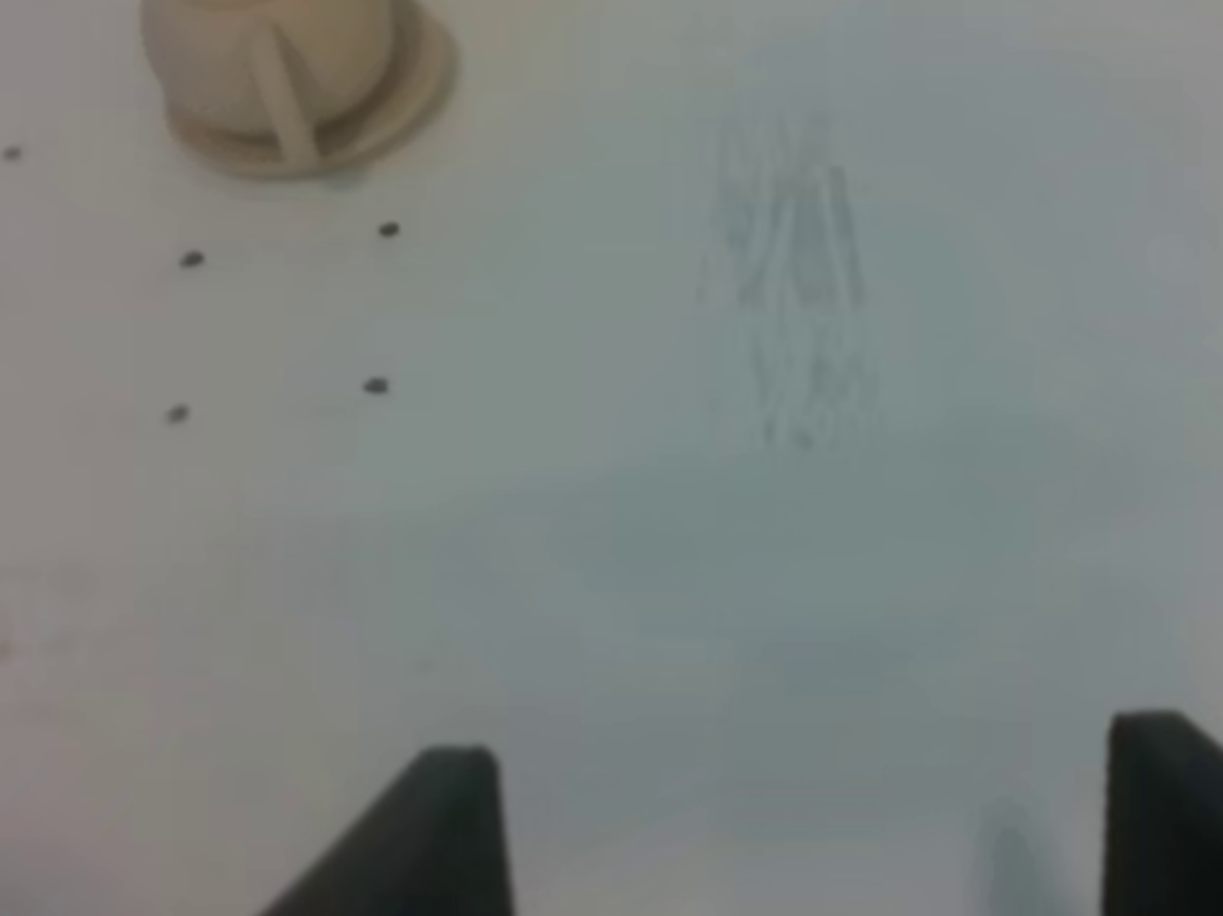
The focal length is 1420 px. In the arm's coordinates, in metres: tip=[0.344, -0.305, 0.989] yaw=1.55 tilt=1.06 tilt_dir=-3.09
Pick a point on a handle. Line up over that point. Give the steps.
Handle: pixel (268, 59)
Going straight down, the gripper lands: below the picture
Gap right in the picture ≈ -0.175 m
Gap up in the picture ≈ 0.352 m
Picture right, in the arm's axes = (cos(yaw), sin(yaw)) = (cos(1.55), sin(1.55)) = (0.021, 1.000)
Picture up, in the arm's axes = (-sin(yaw), cos(yaw)) = (-1.000, 0.021)
Move = gap right × picture right + gap up × picture up = -0.175 × (0.021, 1.000) + 0.352 × (-1.000, 0.021) = (-0.356, -0.168) m
Goal = tip + move = (0.344, -0.305) + (-0.356, -0.168) = (-0.012, -0.473) m
Distance to move = √((-0.356)² + (-0.168)²) = 0.394 m
Lined up to begin with (within 0.02 m)? 0.394 ≥ 0.02, so no
